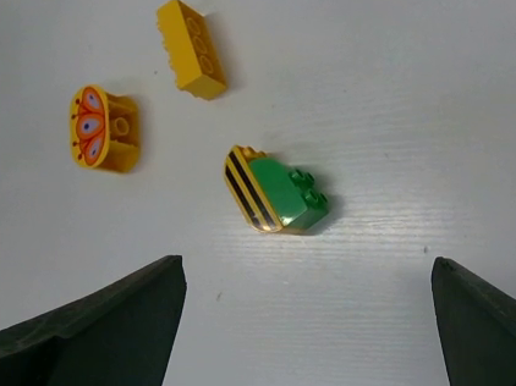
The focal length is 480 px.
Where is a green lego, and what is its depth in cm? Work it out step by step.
Pixel: (298, 204)
Edge pixels: (276, 161), (311, 226)
Apparent size = √((311 − 276)² + (226 − 161)²) = 74 px
Physical size ≈ 4.6 cm
Depth = focal length × physical size / apparent size = 480 × 4.6 / 74 = 29.8 cm
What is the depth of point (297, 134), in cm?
31.7
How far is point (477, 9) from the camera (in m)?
0.279
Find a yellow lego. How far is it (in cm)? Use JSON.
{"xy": [196, 65], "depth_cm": 31.4}
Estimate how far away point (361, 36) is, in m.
0.305
